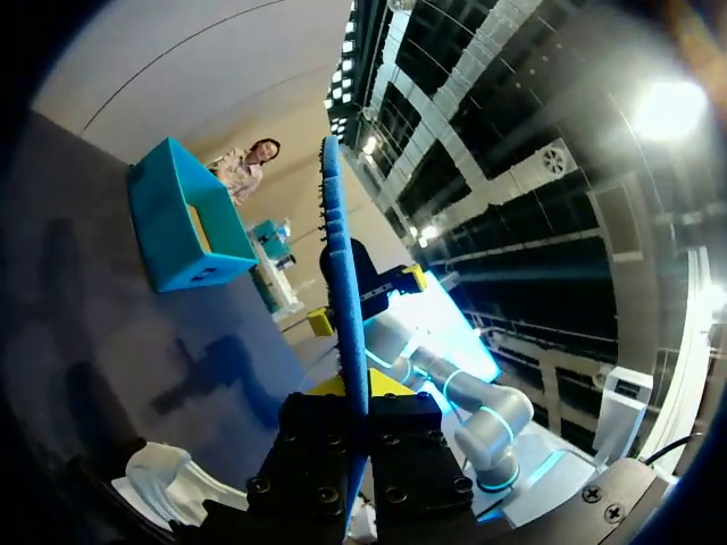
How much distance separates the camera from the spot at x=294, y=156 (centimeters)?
248.2 cm.
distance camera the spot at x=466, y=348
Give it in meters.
It's roughly 1.657 m from the lens.
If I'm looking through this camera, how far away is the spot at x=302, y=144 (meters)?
2.381 m from the camera.
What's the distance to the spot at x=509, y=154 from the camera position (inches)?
Somewhere near 115.8 in.
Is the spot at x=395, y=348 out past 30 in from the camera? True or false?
False
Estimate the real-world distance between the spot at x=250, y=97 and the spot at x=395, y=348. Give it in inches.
~73.3 in
